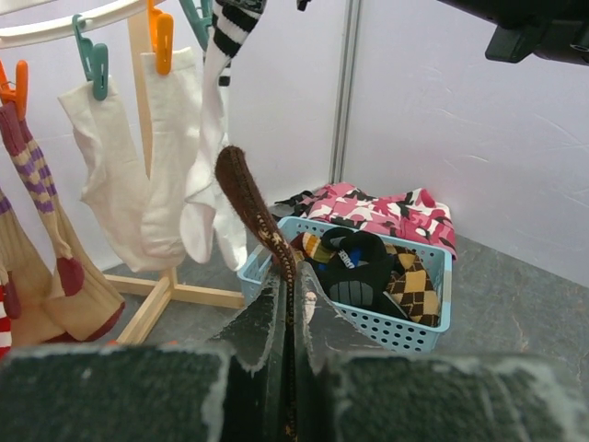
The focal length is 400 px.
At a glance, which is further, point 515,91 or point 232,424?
point 515,91

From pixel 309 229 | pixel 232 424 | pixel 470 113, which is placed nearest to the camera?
pixel 232 424

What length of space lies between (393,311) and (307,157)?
23.29 inches

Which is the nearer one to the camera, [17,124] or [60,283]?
[17,124]

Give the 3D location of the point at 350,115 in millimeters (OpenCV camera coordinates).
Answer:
(146, -277, 1047)

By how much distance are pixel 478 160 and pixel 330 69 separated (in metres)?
0.409

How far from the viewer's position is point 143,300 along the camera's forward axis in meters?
0.628

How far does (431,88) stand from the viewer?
0.872 metres

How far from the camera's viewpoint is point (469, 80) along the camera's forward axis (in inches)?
31.89

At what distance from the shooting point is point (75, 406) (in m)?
0.031

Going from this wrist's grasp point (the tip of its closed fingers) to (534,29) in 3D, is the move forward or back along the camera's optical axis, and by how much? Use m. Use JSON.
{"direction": "forward", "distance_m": 0.049}

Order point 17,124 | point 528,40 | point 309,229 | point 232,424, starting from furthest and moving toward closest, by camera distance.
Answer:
1. point 309,229
2. point 17,124
3. point 528,40
4. point 232,424

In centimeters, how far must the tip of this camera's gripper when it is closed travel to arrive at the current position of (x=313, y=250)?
55.6

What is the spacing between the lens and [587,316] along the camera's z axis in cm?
65.8

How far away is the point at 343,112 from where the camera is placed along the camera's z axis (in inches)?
41.10

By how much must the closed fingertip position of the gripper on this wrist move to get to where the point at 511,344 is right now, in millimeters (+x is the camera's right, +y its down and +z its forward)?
(327, 167, 442)

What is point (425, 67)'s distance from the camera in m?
0.867

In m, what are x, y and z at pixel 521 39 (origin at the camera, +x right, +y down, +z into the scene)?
(0.118, -0.094, 0.204)

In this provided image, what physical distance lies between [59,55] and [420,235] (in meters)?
0.692

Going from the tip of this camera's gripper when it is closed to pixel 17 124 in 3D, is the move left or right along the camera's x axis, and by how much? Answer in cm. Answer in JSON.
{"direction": "left", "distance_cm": 23.8}

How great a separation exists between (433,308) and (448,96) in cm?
52.4

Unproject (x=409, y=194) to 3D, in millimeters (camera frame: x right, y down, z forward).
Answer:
(278, -64, 966)

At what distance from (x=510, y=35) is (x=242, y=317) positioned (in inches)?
8.15

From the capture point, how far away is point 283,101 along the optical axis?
2.965ft

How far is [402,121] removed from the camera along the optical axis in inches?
37.15

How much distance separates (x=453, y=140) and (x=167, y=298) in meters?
0.673
